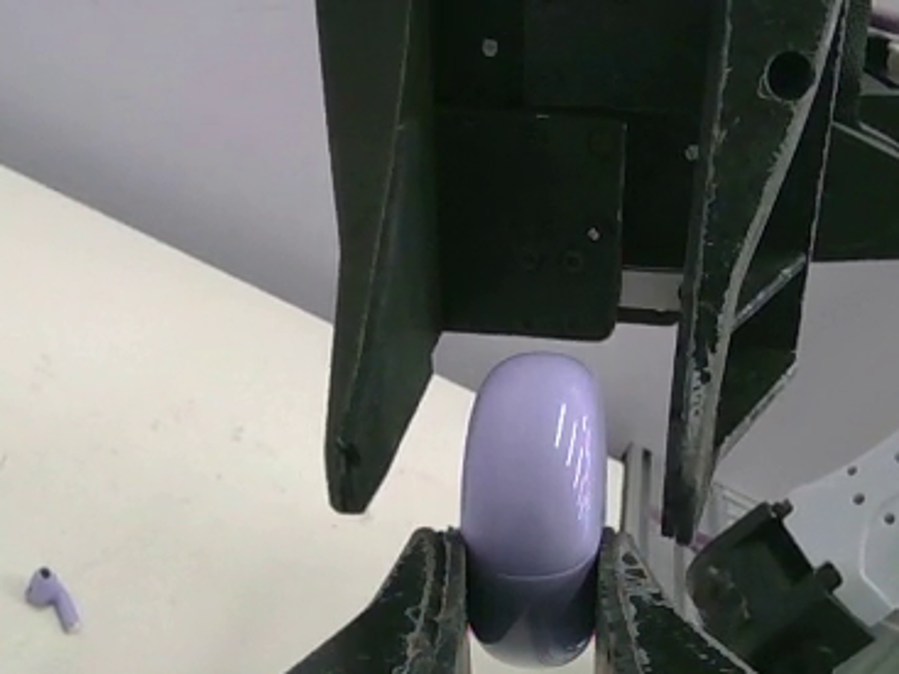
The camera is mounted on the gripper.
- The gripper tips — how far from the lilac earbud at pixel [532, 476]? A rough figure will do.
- Close to 22 millimetres.
